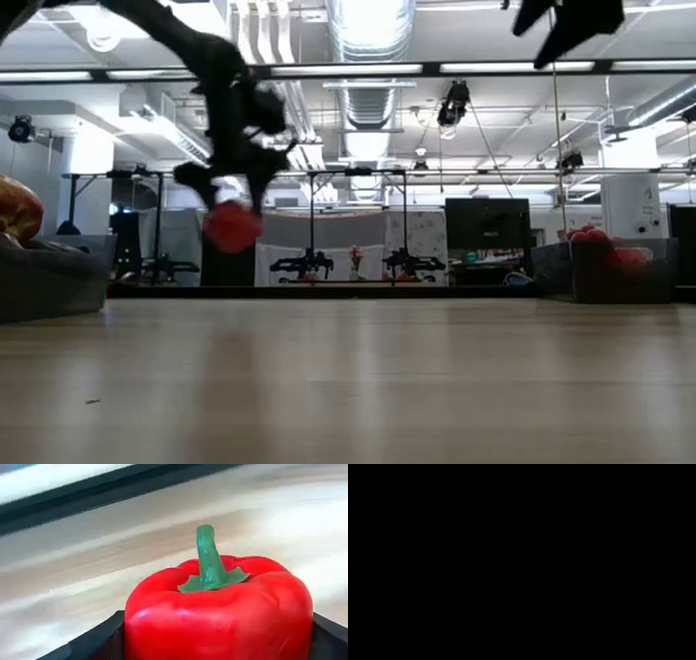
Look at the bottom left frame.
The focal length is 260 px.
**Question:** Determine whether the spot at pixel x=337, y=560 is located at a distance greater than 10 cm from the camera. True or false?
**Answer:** true

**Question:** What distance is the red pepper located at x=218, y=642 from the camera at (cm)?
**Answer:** ~7.5 cm

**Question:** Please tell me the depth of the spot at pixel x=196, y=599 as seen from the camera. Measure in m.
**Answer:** ~0.082 m

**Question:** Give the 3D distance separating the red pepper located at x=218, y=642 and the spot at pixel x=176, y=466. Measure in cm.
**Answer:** ~15.1 cm

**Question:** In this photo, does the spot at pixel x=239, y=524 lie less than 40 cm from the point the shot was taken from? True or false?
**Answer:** true

